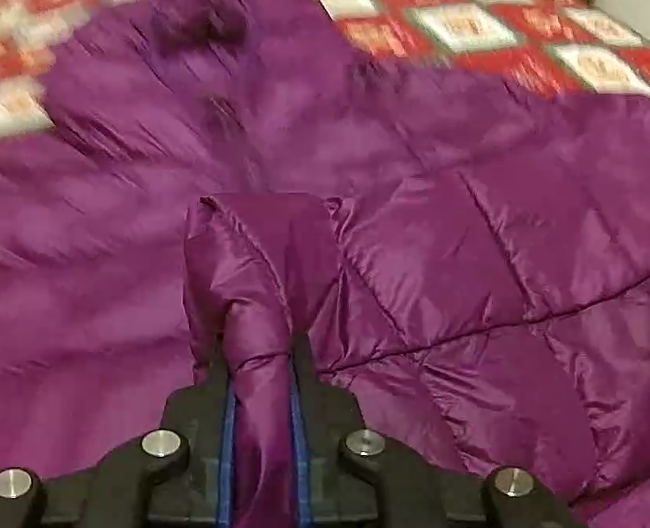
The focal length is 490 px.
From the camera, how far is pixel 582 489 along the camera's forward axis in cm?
13.6

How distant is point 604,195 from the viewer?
0.209 metres

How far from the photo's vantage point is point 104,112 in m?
0.250

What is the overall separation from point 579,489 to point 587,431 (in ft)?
0.069

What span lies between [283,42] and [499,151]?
0.163 metres

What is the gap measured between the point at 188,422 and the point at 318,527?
1.26 inches

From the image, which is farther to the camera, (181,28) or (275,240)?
(181,28)

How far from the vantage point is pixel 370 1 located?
0.425m

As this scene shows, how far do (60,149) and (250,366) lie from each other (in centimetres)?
20.7

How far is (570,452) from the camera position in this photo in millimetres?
142

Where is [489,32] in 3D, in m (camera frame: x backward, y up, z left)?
(-0.385, 0.201, -0.154)

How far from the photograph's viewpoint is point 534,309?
0.174 m

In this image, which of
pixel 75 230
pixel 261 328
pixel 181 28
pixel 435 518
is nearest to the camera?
pixel 435 518

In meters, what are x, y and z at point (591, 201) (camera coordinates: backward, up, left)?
(-0.207, 0.027, -0.128)

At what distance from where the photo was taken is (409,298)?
0.561 ft

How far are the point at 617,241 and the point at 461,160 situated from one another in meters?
0.089

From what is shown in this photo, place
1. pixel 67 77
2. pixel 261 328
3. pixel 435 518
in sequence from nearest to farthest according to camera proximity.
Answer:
pixel 435 518 < pixel 261 328 < pixel 67 77

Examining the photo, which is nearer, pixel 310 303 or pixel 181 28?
pixel 310 303

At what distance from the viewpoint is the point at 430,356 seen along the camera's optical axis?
161mm

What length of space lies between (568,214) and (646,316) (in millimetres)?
59

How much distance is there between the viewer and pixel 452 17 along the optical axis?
0.402m

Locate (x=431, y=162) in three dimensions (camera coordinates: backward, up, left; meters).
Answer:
(-0.238, 0.050, -0.055)

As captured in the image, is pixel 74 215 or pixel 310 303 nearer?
pixel 310 303
